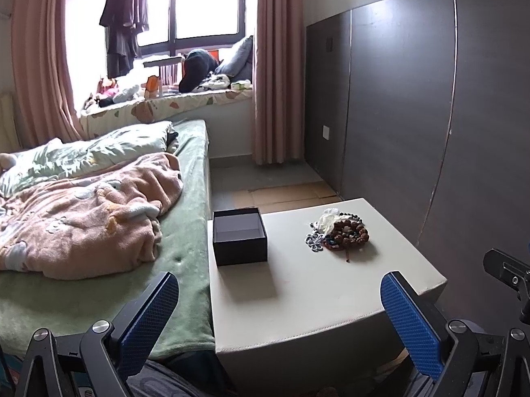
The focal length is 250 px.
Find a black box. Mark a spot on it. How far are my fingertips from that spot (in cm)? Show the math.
Where the fingertips would meet: at (277, 266), depth ≈ 13.1 cm
Black box: at (238, 230), depth ≈ 49.9 cm
Forward = object depth − fingertip depth = 49.9 − 13.1 = 36.8 cm
Right of the fingertips ≈ -7.8 cm
Down from the fingertips ≈ 2.3 cm
Distance = √(forward² + right² + down²) = √(36.8² + (-7.8)² + 2.3²) = 37.7 cm
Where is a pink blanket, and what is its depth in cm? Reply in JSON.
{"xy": [94, 226], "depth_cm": 44.3}
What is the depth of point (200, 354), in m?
0.319
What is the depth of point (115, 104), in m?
1.803
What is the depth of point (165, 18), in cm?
205.1
